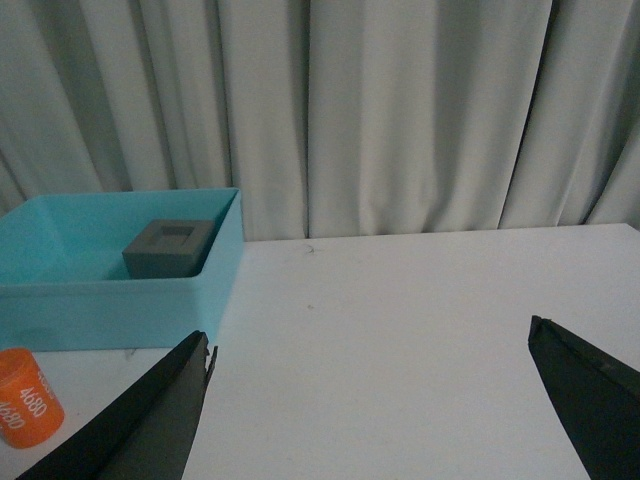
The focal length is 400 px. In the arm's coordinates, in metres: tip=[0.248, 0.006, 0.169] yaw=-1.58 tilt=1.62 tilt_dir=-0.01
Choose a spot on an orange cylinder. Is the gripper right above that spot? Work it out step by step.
Orange cylinder: pixel (32, 414)
Going straight down, the gripper lands: below the image
Gap right in the image ~ -0.270 m
Gap up in the image ~ 0.159 m
Image right, in the arm's axes = (cos(yaw), sin(yaw)) = (cos(-1.58), sin(-1.58)) = (-0.009, -1.000)
Image up, in the arm's axes = (-sin(yaw), cos(yaw)) = (1.000, -0.009)
Move = gap right * image right + gap up * image up = -0.270 * (-0.009, -1.000) + 0.159 * (1.000, -0.009) = (0.161, 0.269) m
Target = tip + move = (0.248, 0.006) + (0.161, 0.269) = (0.409, 0.275) m
Length of the move = sqrt(0.161**2 + 0.269**2) = 0.313 m
Lined up (within 0.02 m)? 0.313 >= 0.02, so no
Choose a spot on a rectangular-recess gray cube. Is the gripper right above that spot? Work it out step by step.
Rectangular-recess gray cube: pixel (172, 249)
Going straight down, the gripper lands: below the image
Gap right in the image ~ -0.199 m
Gap up in the image ~ 0.352 m
Image right, in the arm's axes = (cos(yaw), sin(yaw)) = (cos(-1.58), sin(-1.58)) = (-0.009, -1.000)
Image up, in the arm's axes = (-sin(yaw), cos(yaw)) = (1.000, -0.009)
Move = gap right * image right + gap up * image up = -0.199 * (-0.009, -1.000) + 0.352 * (1.000, -0.009) = (0.354, 0.196) m
Target = tip + move = (0.248, 0.006) + (0.354, 0.196) = (0.602, 0.202) m
Length of the move = sqrt(0.354**2 + 0.196**2) = 0.405 m
Lined up (within 0.02 m)? 0.405 >= 0.02, so no
